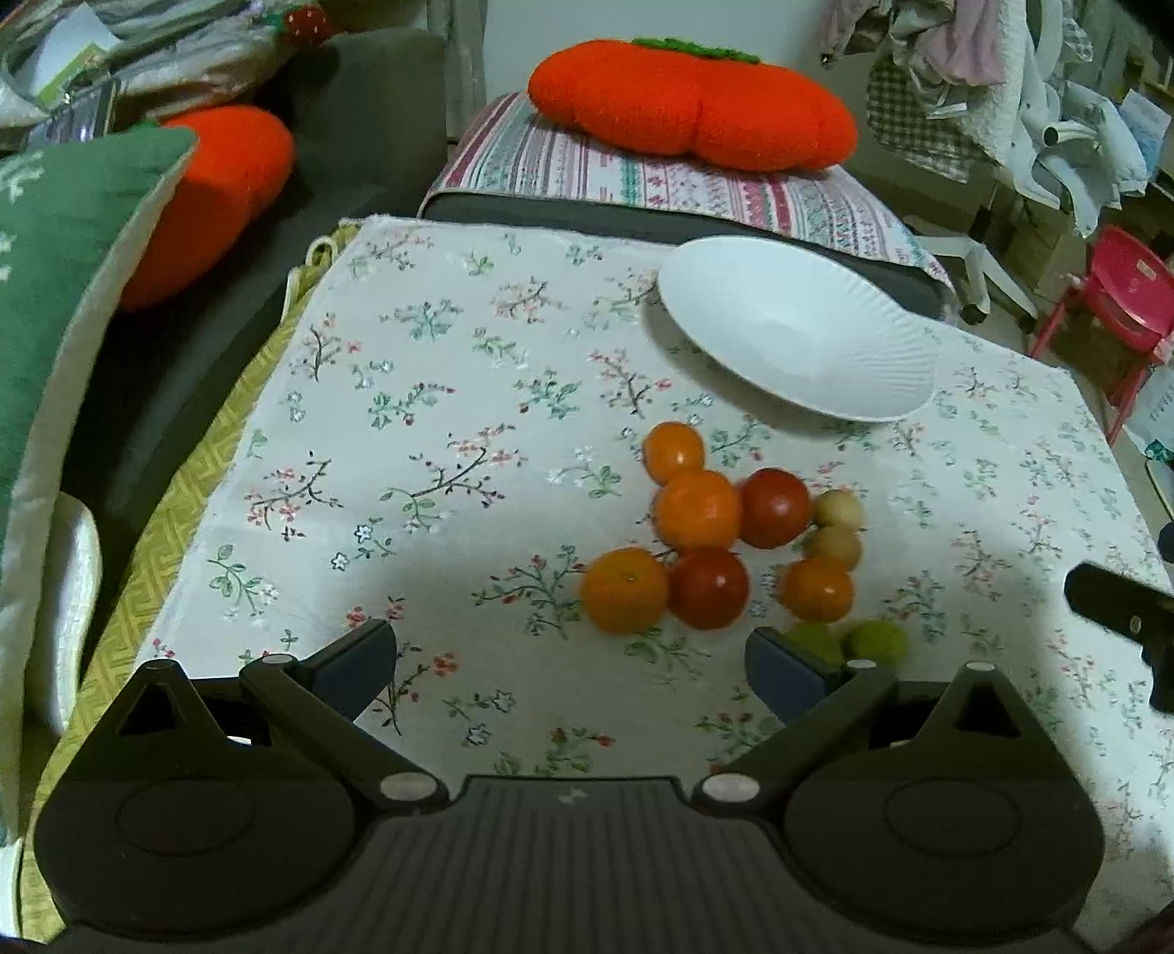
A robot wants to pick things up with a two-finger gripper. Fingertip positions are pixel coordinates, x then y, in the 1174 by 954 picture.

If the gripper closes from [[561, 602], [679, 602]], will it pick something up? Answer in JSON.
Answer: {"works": false, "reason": "blocked"}

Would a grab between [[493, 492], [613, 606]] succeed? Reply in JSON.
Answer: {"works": false, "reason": "finger_hits_object"}

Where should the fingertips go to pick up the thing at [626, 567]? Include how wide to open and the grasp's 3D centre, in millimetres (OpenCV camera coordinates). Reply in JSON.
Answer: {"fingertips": [[621, 534], [630, 674]], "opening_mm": 71, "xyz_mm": [24, 44, 244]}

